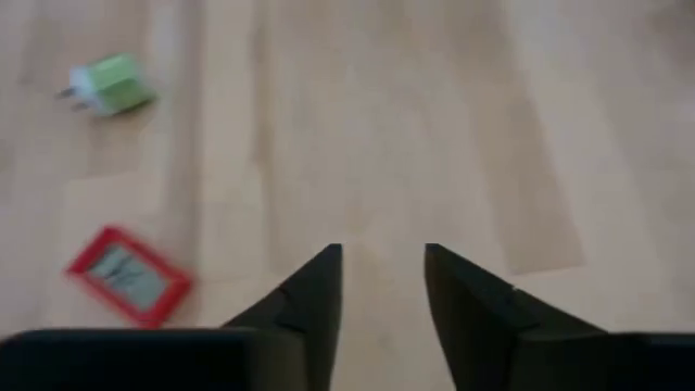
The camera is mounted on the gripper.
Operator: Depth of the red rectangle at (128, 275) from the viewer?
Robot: 7.9 in
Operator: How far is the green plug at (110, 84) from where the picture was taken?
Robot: 9.0 in
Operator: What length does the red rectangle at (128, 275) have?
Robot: 2.5 in
